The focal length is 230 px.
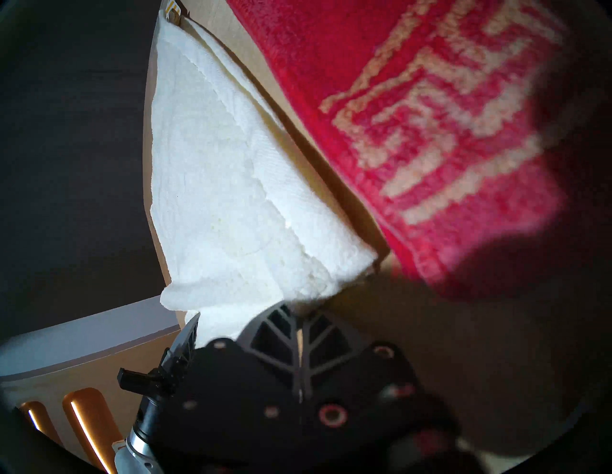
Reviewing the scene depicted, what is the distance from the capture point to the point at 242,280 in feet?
0.534

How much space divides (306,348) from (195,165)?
18.7 centimetres

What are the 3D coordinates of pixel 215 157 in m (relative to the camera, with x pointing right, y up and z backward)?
(-0.063, 0.057, -0.165)

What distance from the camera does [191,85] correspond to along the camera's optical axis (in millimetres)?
184

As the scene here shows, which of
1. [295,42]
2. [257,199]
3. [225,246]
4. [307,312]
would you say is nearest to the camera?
[295,42]

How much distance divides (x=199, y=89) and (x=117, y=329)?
1.500 m

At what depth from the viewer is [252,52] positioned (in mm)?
113

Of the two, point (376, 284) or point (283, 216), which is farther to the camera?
point (283, 216)

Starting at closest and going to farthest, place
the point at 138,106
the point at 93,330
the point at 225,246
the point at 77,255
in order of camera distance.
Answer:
the point at 225,246, the point at 138,106, the point at 93,330, the point at 77,255

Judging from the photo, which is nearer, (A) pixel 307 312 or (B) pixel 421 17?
(B) pixel 421 17

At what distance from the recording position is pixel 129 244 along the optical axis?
5.697 feet

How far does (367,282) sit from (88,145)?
1320 millimetres

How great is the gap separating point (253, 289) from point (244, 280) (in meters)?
0.011

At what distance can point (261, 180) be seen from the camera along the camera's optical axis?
12.5cm

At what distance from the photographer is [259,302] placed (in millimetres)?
152

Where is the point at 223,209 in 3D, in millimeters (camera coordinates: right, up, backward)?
(-58, 19, -168)

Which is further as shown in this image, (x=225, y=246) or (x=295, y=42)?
(x=225, y=246)

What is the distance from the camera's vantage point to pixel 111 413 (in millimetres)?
1255

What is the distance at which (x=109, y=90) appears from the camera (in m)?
0.715

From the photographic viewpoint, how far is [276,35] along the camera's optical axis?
0.271 feet

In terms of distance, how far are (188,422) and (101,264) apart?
90.94 inches

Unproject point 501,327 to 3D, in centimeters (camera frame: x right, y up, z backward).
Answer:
(5.5, -2.5, -5.5)

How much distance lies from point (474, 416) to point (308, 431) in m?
0.063
